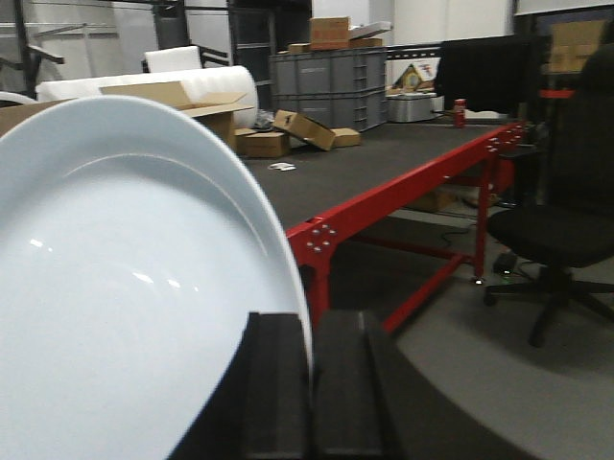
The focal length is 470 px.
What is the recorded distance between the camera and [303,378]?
0.09 meters

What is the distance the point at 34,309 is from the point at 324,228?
1.09m

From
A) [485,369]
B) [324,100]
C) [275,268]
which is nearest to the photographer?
[275,268]

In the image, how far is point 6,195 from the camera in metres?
0.19

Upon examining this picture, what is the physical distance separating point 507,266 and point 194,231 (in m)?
2.43

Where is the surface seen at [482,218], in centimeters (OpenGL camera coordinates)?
(83.3, -2.4, -226.9)

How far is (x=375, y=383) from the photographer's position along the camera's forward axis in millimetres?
87

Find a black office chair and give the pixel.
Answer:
(561, 230)

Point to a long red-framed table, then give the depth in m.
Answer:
(384,205), 1.510 m

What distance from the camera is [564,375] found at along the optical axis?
5.448 feet

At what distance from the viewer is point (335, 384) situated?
0.09 metres

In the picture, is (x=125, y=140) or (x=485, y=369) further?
(x=485, y=369)

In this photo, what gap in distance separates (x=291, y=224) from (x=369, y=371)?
115.1 cm

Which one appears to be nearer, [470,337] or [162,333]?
[162,333]

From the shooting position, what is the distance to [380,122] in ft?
8.77

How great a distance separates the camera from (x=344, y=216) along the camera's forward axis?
4.369 ft

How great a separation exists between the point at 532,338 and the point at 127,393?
2.01 meters

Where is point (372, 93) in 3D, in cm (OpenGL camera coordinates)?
(35.1, 64.7, -254.6)

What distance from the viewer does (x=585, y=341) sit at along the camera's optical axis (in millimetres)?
1831
